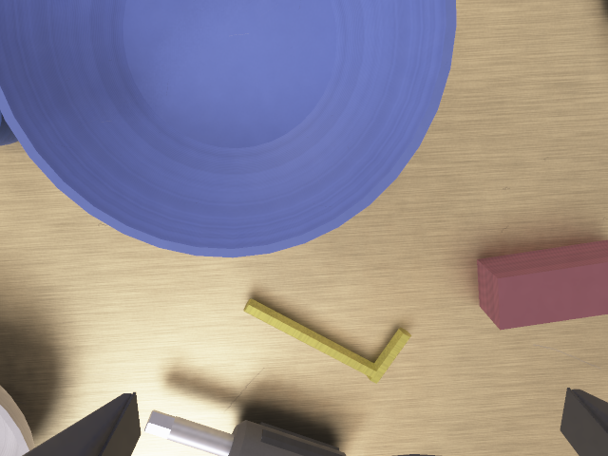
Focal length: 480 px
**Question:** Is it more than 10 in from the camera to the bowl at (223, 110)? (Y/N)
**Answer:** N.

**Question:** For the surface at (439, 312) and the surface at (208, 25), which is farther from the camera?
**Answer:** surface at (439, 312)

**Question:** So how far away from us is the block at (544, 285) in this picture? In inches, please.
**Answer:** 7.0

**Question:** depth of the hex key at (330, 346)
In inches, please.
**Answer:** 7.9

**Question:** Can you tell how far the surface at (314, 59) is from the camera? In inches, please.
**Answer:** 6.7

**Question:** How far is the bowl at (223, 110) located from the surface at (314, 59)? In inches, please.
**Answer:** 1.5

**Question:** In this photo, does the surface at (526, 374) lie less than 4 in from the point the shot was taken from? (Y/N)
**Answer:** N.

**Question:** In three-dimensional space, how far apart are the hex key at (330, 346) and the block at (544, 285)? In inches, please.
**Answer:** 3.4

